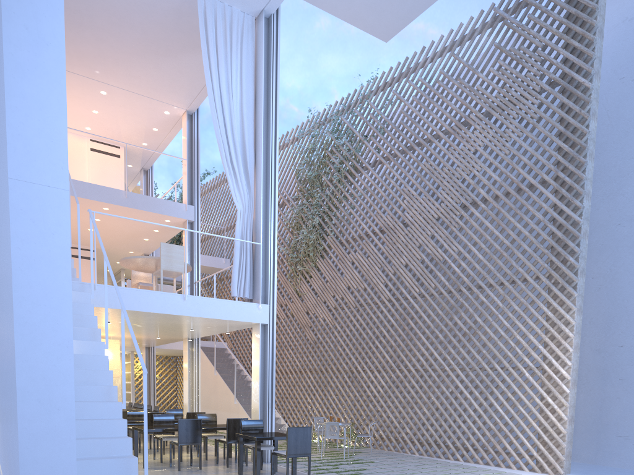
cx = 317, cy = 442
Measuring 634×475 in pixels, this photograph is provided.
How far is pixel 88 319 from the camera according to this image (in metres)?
3.35

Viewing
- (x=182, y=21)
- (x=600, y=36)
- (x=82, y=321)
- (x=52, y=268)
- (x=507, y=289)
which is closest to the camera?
(x=52, y=268)

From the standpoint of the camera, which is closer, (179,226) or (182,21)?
(182,21)

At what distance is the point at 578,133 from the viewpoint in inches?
160

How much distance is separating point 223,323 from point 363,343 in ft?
6.56

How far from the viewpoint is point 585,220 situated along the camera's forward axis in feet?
13.6

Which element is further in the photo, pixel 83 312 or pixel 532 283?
pixel 532 283

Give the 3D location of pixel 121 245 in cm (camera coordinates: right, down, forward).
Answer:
(-267, -269, 697)

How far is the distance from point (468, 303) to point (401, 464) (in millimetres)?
2688

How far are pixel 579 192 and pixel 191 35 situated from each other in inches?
141

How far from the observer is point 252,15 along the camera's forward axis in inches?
166

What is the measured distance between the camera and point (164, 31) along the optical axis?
14.5 feet

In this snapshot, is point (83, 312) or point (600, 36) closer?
point (83, 312)

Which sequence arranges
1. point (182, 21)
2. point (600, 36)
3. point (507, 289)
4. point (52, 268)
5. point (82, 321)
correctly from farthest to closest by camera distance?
point (507, 289) > point (182, 21) > point (600, 36) > point (82, 321) > point (52, 268)

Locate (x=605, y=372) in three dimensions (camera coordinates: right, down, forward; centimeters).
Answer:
(278, -68, 491)

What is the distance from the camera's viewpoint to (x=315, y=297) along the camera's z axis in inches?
259

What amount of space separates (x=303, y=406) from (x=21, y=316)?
5.14 meters

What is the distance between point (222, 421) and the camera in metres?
7.49

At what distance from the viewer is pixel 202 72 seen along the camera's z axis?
4991 mm

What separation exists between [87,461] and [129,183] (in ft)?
22.6

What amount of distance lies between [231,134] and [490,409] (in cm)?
328

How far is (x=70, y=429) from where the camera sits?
6.40ft

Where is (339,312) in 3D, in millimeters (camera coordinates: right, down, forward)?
(281, -1611, 6331)
